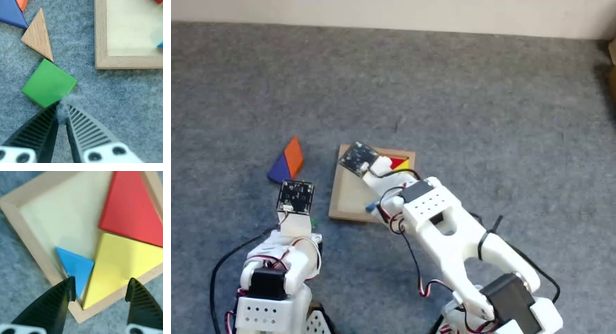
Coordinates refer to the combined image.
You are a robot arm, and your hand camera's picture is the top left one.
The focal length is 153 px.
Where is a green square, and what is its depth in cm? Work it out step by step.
Position in the image: (49, 82)
Edges: (36, 103), (61, 69)
Apparent size = √((61 - 36)² + (103 - 69)²) = 42 px
True size ≈ 3.5 cm
Depth = focal length × true size / apparent size = 153 × 3.5 / 42 = 12.8 cm
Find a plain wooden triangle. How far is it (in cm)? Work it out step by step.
Position in the image: (39, 35)
Edges: (20, 40), (48, 34)
Apparent size = √((48 - 20)² + (40 - 34)²) = 29 px
True size ≈ 2.5 cm
Depth = focal length × true size / apparent size = 153 × 2.5 / 29 = 13.2 cm
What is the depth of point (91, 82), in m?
0.14
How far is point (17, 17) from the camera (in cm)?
13.7
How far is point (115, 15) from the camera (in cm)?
13.8
